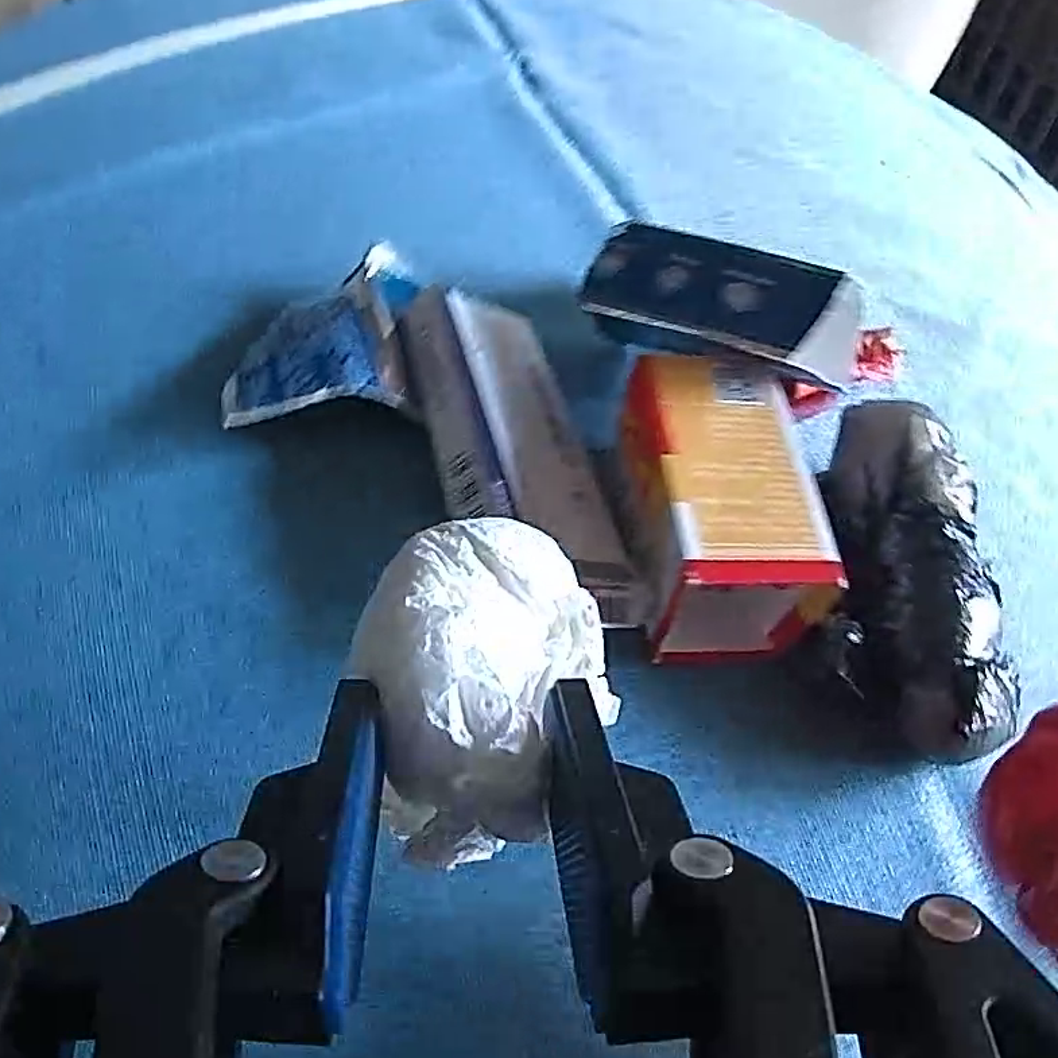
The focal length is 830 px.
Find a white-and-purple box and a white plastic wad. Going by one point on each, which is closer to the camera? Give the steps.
White-and-purple box: at (516, 430), depth: about 24.7 cm
White plastic wad: at (476, 671), depth: about 11.7 cm
Depths: 11.7 < 24.7
Answer: white plastic wad
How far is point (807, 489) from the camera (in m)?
0.221
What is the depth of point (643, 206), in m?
0.373
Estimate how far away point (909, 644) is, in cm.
21.3
